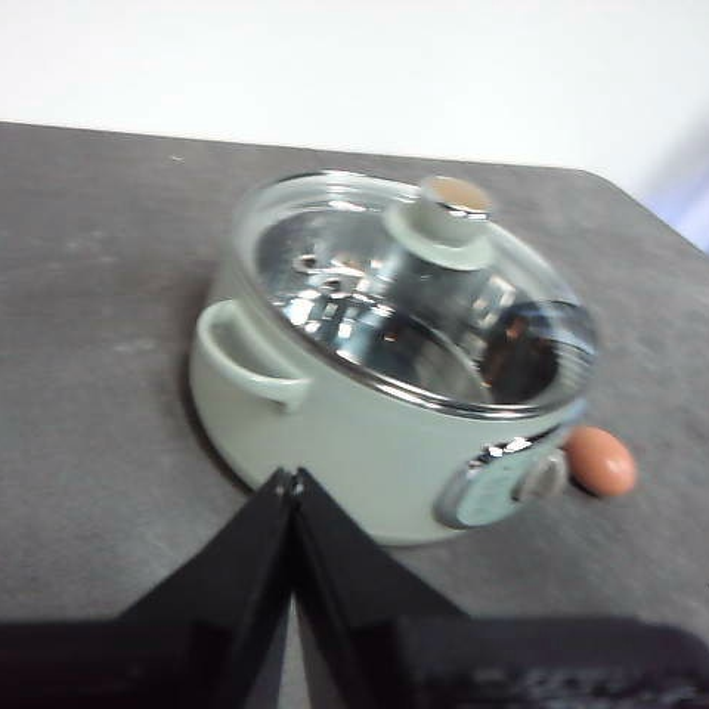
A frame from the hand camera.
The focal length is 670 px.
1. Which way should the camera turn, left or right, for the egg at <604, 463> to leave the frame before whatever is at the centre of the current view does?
left
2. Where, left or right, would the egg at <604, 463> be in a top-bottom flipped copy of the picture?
right
